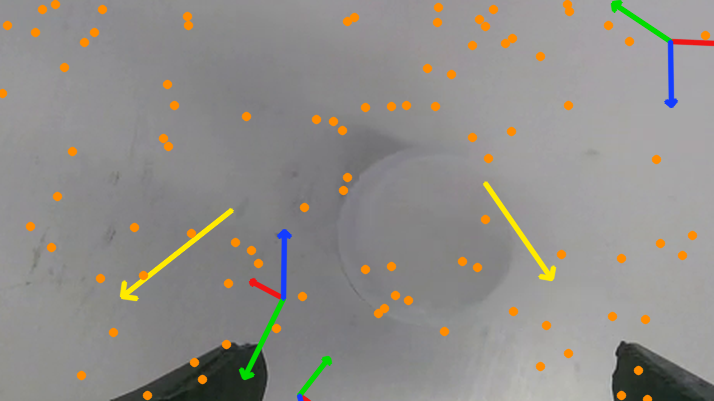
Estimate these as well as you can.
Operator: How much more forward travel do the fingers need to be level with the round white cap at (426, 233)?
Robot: 8.1 centimeters.
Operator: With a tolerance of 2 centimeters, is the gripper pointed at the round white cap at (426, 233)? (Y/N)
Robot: N.
